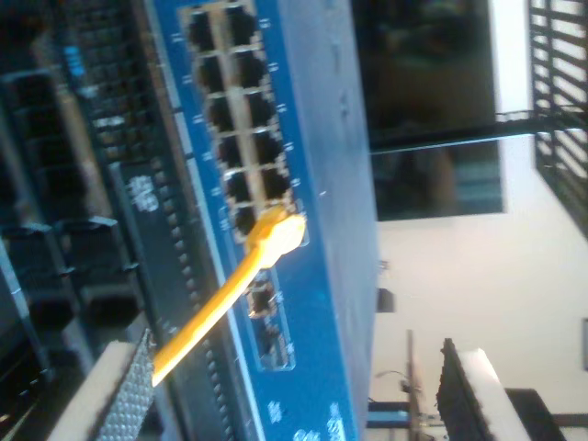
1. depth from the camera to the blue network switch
19.5 cm
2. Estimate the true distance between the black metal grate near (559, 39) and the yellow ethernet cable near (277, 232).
37.7 cm
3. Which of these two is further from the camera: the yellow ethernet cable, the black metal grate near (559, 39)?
the black metal grate
